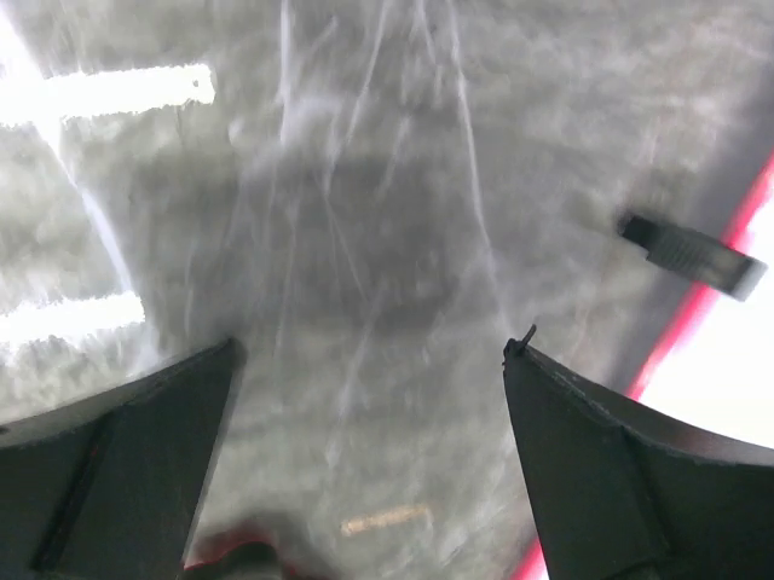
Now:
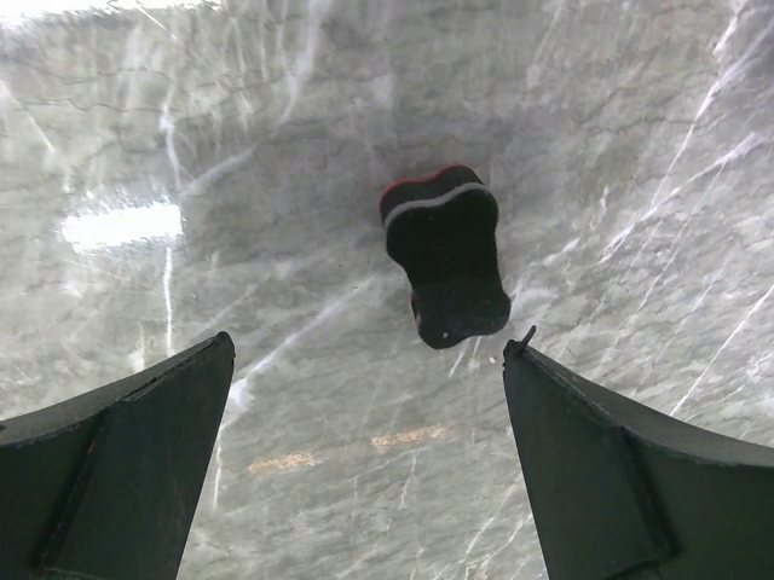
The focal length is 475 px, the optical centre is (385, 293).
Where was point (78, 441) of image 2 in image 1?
on the gripper
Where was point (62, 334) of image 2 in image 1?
out of view
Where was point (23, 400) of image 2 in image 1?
out of view
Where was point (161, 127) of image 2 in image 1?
out of view
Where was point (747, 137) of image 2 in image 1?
hidden
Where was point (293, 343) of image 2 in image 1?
out of view
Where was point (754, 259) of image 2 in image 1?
hidden
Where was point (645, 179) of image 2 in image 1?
[466, 501]
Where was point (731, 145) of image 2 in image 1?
hidden
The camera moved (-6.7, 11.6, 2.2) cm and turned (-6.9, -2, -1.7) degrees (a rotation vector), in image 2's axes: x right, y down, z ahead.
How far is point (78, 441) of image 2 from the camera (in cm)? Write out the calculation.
Same point in image 1: it moves with the camera, so can't triangulate
Estimated depth: about 7.6 cm
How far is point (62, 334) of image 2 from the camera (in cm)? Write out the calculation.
Same point in image 1: out of view, so can't triangulate
Estimated depth: about 17.9 cm
